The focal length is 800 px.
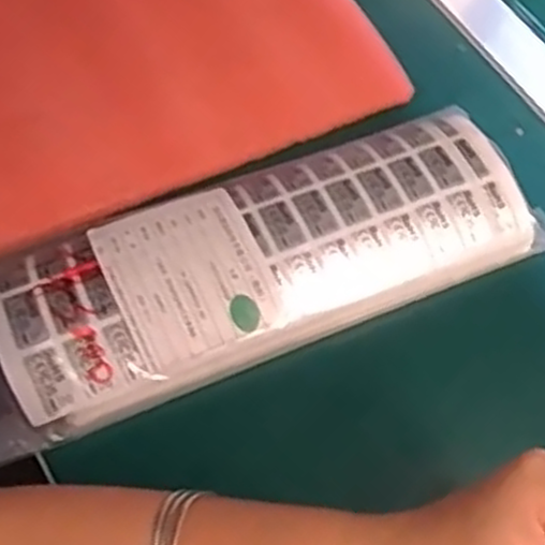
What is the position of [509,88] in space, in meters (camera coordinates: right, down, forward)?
(0.150, -0.116, 0.504)

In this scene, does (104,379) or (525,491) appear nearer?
(525,491)

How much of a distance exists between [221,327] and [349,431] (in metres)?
0.091

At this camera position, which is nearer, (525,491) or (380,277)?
(525,491)

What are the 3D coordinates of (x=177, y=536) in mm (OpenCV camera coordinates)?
(-38, 107, 323)

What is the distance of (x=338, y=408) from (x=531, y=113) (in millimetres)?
224

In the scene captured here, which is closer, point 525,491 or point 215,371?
point 525,491

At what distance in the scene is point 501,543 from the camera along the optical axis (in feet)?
0.840

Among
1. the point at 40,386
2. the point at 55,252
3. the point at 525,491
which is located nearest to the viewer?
the point at 525,491

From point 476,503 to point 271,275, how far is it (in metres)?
0.185

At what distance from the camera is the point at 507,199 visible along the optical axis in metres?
0.435

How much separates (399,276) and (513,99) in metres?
0.156

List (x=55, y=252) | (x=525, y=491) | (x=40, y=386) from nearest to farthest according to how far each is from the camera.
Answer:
(x=525, y=491) < (x=40, y=386) < (x=55, y=252)

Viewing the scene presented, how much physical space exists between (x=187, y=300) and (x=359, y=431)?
0.115 meters

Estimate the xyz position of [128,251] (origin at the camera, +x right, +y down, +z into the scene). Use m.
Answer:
(-0.071, -0.009, 0.430)

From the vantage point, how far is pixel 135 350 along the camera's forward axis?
1.332ft

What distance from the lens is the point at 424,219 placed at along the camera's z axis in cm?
43.0

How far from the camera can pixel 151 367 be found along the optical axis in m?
0.406

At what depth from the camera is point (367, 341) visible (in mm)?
431

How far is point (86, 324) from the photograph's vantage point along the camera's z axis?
409 millimetres

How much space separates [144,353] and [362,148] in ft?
0.545

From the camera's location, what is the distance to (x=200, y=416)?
418mm

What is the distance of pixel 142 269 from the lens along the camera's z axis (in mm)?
423
